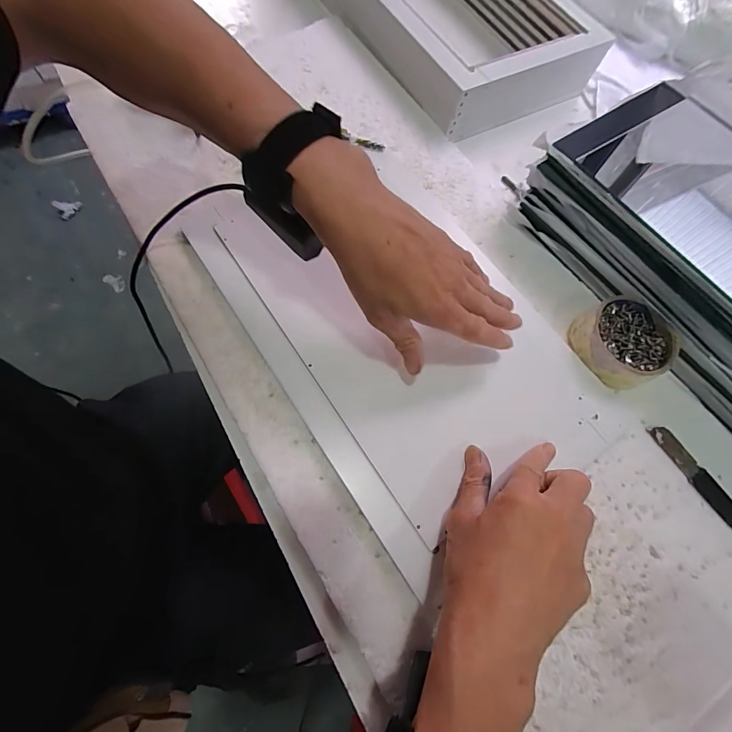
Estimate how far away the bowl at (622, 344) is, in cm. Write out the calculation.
Endpoints: (590, 309), (654, 378)
Physical size ≈ 9.2 cm
Size in pixels = √((654 - 590)² + (378 - 309)²) = 94 px
Focal length ≈ 370 px
Depth = focal length × physical size / size in pixels = 370 × 9.2 / 94 = 36.2 cm
